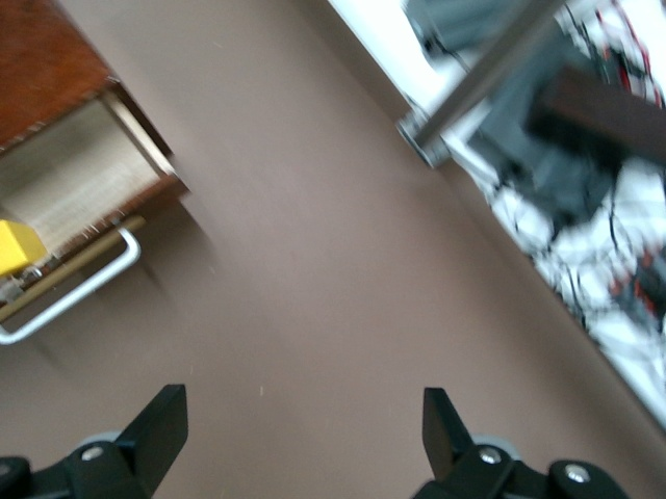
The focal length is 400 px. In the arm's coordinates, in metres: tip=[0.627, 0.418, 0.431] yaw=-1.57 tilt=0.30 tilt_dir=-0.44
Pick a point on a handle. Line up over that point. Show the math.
Handle: at (130, 255)
Going straight down, the gripper lands at: (287, 337)
Gap right in the picture ≈ -0.179 m
Gap up in the picture ≈ 0.102 m
Picture right, in the arm's axes = (cos(yaw), sin(yaw)) = (cos(-1.57), sin(-1.57)) = (0.001, -1.000)
Picture up, in the arm's axes = (-sin(yaw), cos(yaw)) = (1.000, 0.001)
Move = gap right · picture right + gap up · picture up = -0.179 · (0.001, -1.000) + 0.102 · (1.000, 0.001) = (0.102, 0.179) m
Target = tip + move = (0.627, 0.418) + (0.102, 0.179) = (0.729, 0.597) m
Length of the move = √(0.102² + 0.179²) = 0.206 m
Lined up before the move (within 0.02 m)? 0.206 ≥ 0.02, so no
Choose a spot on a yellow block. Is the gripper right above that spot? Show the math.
Yellow block: at (22, 248)
Going straight down, the gripper lands at: (287, 337)
Gap right in the picture ≈ -0.265 m
Gap up in the picture ≈ 0.101 m
Picture right, in the arm's axes = (cos(yaw), sin(yaw)) = (cos(-1.57), sin(-1.57)) = (0.001, -1.000)
Picture up, in the arm's axes = (-sin(yaw), cos(yaw)) = (1.000, 0.001)
Move = gap right · picture right + gap up · picture up = -0.265 · (0.001, -1.000) + 0.101 · (1.000, 0.001) = (0.101, 0.265) m
Target = tip + move = (0.627, 0.418) + (0.101, 0.265) = (0.728, 0.683) m
Length of the move = √(0.101² + 0.265²) = 0.284 m
Lined up (within 0.02 m)? 0.284 ≥ 0.02, so no
